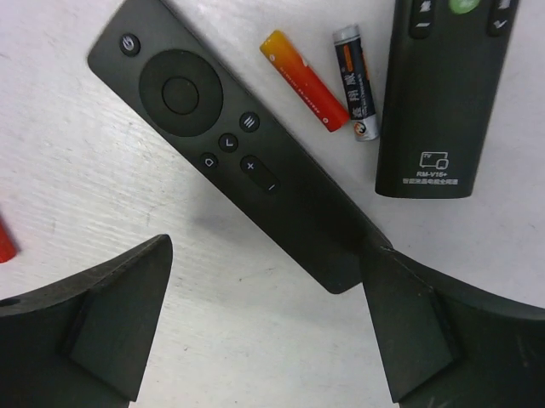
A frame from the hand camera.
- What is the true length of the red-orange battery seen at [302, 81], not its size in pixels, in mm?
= 42
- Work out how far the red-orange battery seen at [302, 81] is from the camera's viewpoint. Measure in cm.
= 12.4
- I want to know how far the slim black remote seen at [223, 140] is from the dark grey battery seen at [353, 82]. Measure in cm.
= 5.4
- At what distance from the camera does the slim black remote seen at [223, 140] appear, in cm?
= 13.4
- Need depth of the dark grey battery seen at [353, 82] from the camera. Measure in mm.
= 124
